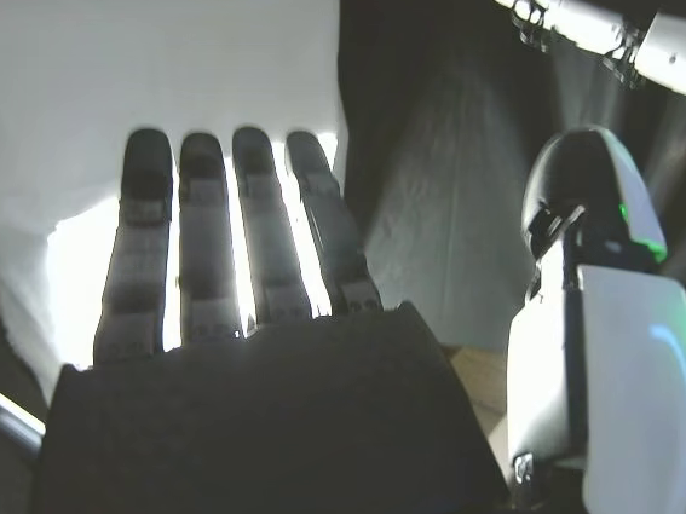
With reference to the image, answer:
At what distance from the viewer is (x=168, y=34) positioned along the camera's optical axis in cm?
46.9

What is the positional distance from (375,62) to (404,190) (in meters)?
0.282

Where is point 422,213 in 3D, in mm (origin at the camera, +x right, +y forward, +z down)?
(188, 897, -102)

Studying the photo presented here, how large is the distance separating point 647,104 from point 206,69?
65.6 cm

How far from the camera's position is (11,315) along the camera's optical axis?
0.569 m

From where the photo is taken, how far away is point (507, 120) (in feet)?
2.245

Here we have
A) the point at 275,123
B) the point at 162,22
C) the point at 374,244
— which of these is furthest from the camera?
the point at 374,244

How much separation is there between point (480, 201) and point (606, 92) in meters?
0.297

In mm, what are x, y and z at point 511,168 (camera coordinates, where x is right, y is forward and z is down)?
(328, 729, -172)

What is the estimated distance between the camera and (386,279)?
1.084m

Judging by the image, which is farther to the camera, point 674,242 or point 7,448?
point 674,242

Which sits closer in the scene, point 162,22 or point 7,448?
point 7,448

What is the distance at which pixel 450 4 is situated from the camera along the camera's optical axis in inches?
24.73

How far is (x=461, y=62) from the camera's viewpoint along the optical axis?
26.37 inches

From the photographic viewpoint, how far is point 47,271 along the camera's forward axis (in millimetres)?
492

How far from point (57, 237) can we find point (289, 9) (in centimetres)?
45.0

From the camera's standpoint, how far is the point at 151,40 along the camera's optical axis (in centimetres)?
46.0

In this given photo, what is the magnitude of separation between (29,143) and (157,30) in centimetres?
19.5

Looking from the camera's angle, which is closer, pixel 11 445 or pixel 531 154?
pixel 11 445

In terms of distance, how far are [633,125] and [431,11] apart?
38.5 cm

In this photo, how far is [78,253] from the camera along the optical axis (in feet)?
1.648

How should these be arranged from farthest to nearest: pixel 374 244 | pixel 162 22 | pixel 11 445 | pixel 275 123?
1. pixel 374 244
2. pixel 275 123
3. pixel 162 22
4. pixel 11 445

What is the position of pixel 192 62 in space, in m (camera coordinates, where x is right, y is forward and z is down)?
(-0.196, 0.502, -0.255)
